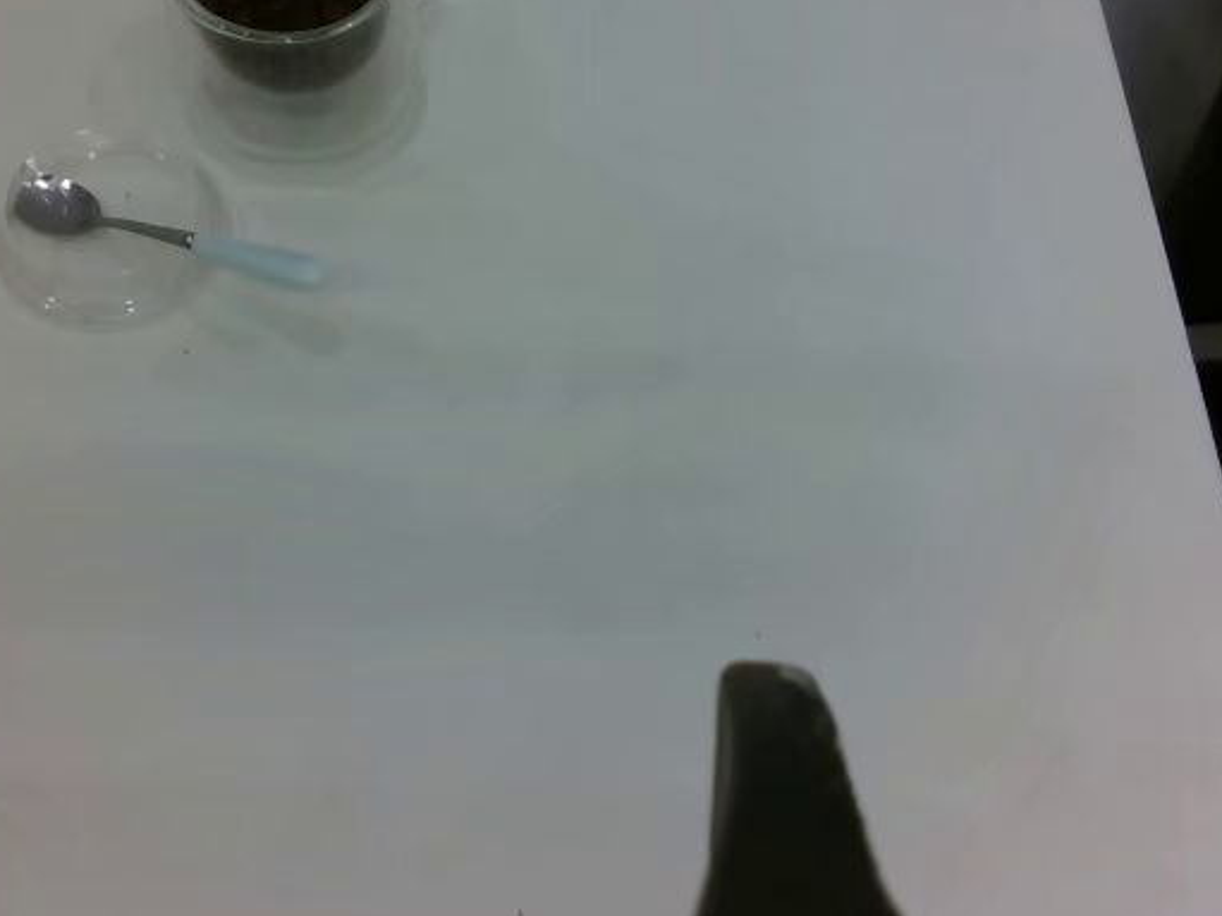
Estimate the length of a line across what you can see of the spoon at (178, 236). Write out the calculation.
Actual size ≈ 12.5 cm
Edge pixels: (15, 196), (324, 273)
Size in the image = √((324 - 15)² + (273 - 196)²) = 318 px
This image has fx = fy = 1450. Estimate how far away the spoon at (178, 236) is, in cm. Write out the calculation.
Depth = focal length × actual size / size in the image = 1450 × 12.5 / 318 = 57.0 cm
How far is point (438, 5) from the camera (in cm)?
63.9
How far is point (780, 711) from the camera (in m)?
0.11
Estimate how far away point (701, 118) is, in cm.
60.9
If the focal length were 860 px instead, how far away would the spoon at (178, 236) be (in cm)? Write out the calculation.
Depth = focal length × actual size / size in the image = 860 × 12.5 / 318 = 33.8 cm
